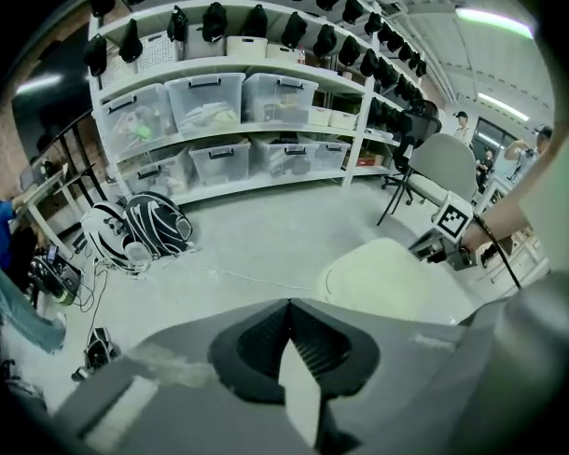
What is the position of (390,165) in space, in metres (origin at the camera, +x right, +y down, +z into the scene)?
(1.523, -0.892, 1.657)

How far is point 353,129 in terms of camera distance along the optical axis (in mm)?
1059

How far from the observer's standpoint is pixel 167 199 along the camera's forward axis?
0.646 metres

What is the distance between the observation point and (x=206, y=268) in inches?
27.39

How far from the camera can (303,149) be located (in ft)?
3.058

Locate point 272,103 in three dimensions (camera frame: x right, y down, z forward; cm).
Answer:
(-6.8, -74.0, 68.1)

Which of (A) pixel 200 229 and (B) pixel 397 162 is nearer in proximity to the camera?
(A) pixel 200 229

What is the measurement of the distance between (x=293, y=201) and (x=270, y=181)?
25.0 cm

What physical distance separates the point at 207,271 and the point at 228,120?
34.22 inches

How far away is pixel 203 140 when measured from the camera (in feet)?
2.962

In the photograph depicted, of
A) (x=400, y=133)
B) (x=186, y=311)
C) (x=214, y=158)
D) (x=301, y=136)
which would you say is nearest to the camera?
(x=186, y=311)

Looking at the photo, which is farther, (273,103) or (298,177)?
(298,177)

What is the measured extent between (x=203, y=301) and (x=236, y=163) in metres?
0.892

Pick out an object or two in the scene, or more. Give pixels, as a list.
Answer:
- lid [383,280]

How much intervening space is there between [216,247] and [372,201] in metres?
1.429

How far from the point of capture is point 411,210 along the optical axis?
4.103 ft

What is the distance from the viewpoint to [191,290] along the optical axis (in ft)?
1.977

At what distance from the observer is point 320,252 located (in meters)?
0.816
